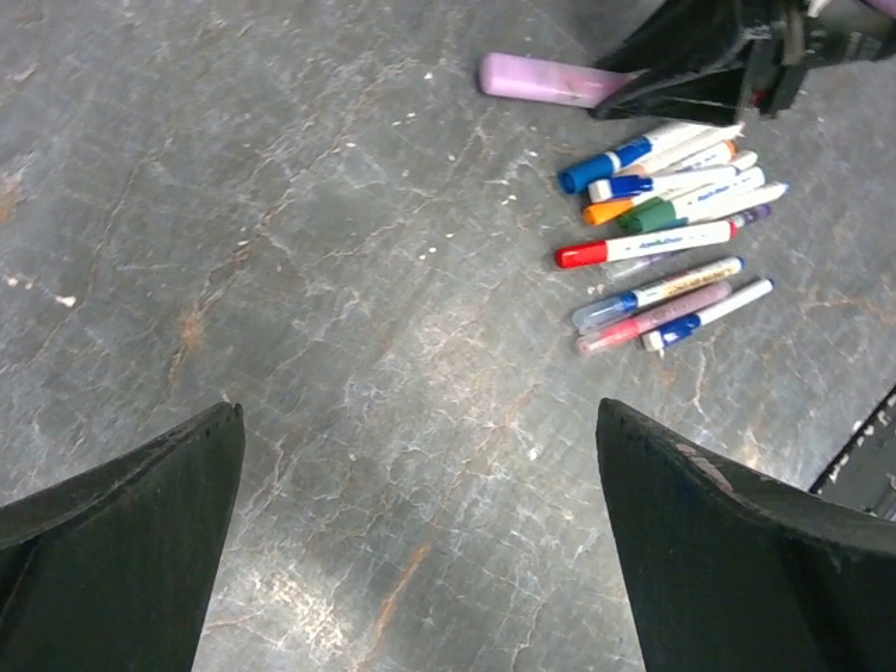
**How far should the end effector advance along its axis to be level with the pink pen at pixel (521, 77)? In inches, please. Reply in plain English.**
Still 9.9 inches.

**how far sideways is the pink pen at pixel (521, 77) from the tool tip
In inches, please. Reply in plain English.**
2.3 inches right, more or less.

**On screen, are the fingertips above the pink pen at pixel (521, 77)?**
No.

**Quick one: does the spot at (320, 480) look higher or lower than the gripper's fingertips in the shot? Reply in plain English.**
In the shot, the spot at (320, 480) appears lower than the gripper's fingertips.

